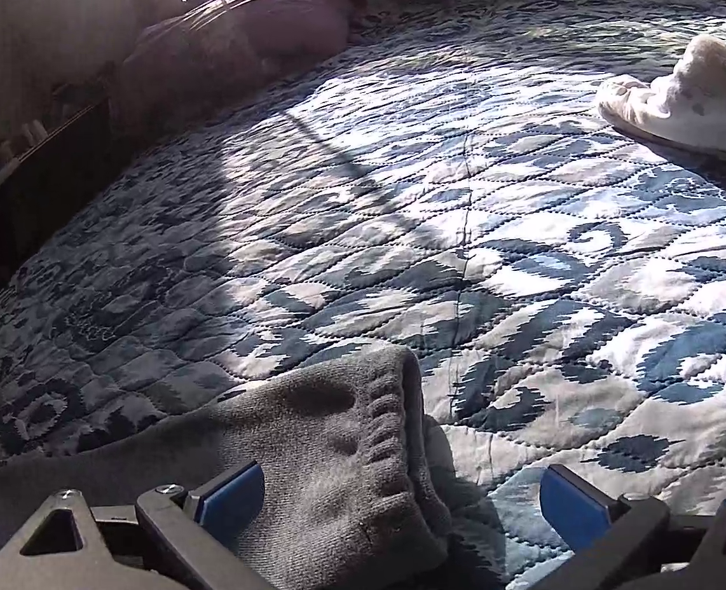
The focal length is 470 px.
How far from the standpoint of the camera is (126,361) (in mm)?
361

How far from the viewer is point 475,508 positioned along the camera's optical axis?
17.7 cm

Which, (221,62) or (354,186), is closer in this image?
(354,186)

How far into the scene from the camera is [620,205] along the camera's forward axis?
11.57 inches

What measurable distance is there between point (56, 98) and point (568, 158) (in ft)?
7.52

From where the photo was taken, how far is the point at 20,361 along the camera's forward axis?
470mm

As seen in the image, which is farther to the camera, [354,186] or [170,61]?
[170,61]

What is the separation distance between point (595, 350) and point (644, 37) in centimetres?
73.4

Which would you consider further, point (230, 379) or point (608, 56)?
point (608, 56)

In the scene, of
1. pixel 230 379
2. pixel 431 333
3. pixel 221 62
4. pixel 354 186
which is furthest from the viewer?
pixel 221 62

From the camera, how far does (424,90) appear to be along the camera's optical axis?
2.081 ft

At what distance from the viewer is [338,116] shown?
2.178ft

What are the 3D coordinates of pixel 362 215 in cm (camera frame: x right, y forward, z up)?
(-0.1, 39.8, 6.7)

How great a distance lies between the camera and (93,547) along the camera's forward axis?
0.201ft

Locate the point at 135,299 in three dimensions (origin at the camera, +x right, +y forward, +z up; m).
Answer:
(-0.232, 0.444, 0.001)

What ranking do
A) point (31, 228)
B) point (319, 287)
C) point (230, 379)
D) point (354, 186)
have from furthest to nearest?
point (31, 228) → point (354, 186) → point (319, 287) → point (230, 379)

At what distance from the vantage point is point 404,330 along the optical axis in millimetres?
270

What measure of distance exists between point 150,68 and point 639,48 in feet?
3.80

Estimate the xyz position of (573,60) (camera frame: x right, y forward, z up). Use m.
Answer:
(0.295, 0.583, 0.355)

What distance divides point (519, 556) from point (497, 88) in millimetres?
557

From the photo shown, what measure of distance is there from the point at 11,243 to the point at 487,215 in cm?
149.7

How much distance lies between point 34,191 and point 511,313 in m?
1.54

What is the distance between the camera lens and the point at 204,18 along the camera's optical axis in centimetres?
109.3
